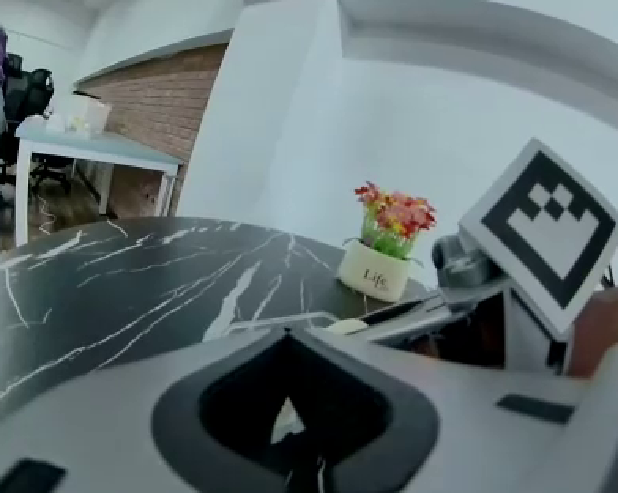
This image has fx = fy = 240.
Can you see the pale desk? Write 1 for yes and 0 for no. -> 1
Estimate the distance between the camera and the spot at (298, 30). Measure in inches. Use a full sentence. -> The spot at (298, 30) is at a depth of 21.7 inches.
